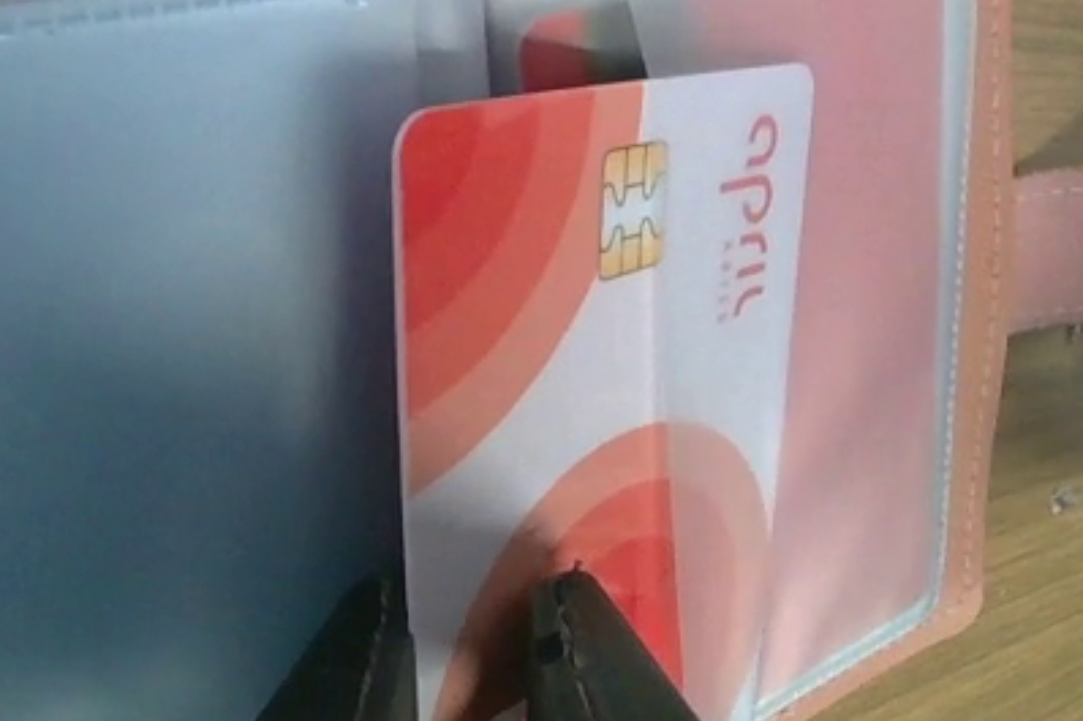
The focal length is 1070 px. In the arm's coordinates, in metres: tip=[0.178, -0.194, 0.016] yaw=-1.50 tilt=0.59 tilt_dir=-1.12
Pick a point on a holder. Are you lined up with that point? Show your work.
Holder: at (986, 145)
Spot straight below the gripper: (472, 647)
Error right in the picture: about 0.079 m
Error up in the picture: about 0.038 m
Picture right, in the arm's axes = (cos(yaw), sin(yaw)) = (cos(-1.50), sin(-1.50)) = (0.071, -0.997)
Picture up, in the arm's axes = (-sin(yaw), cos(yaw)) = (0.997, 0.071)
Move = error right * picture right + error up * picture up = 0.079 * (0.071, -0.997) + 0.038 * (0.997, 0.071) = (0.043, -0.076) m
Goal = tip + move = (0.178, -0.194) + (0.043, -0.076) = (0.221, -0.270) m
Distance to move = sqrt(0.043^2 + (-0.076)^2) = 0.087 m
Lined up (within 0.02 m)? 0.087 >= 0.02, so no
